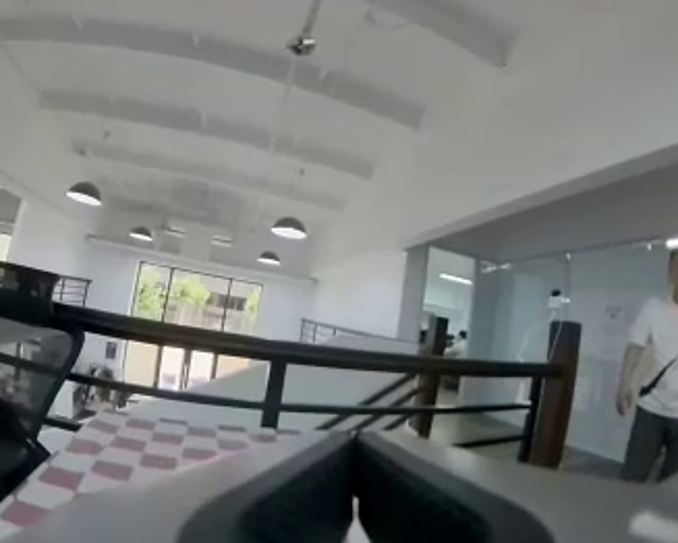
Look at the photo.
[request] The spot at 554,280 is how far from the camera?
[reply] 372.1cm
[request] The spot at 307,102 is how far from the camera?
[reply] 358.3cm
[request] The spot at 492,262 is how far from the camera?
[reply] 475.6cm
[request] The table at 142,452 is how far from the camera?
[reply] 59.9cm
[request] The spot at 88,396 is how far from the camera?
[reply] 490.2cm
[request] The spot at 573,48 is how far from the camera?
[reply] 161.8cm
